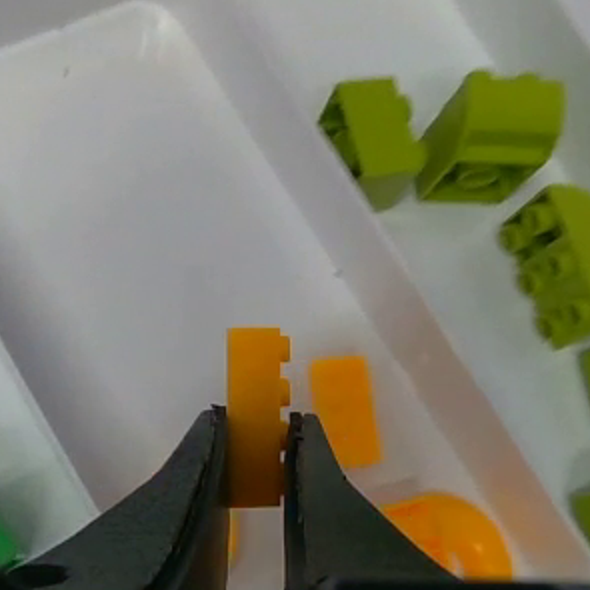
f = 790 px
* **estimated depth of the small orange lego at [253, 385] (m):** 0.14
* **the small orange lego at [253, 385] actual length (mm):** 32
